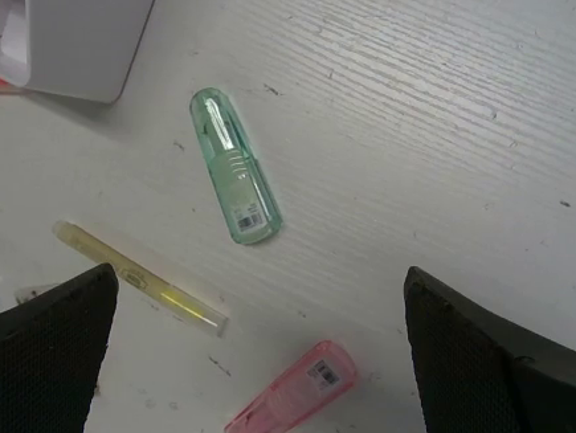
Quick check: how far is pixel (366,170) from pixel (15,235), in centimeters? Roughly 22.5 centimeters.
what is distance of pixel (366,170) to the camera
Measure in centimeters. Roughly 26.3 centimeters.
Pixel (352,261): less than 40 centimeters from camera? Yes.
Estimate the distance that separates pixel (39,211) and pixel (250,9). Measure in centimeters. Roughly 17.8 centimeters.
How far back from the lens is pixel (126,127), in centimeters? Roughly 29.9 centimeters.
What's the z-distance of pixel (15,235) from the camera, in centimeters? Roughly 32.5 centimeters.
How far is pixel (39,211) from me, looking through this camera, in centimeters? Roughly 31.9 centimeters.
